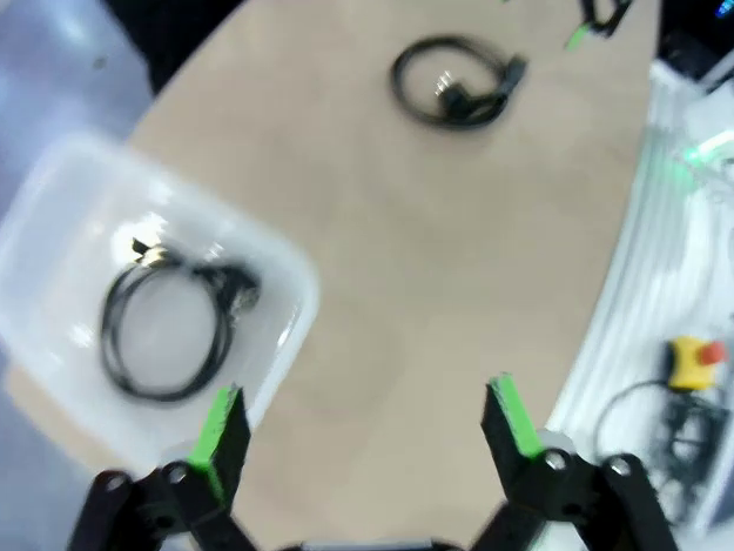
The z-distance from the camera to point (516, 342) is 43.1 cm.
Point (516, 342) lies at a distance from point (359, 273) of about 18.2 cm.
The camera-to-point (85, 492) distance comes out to 115.2 cm.
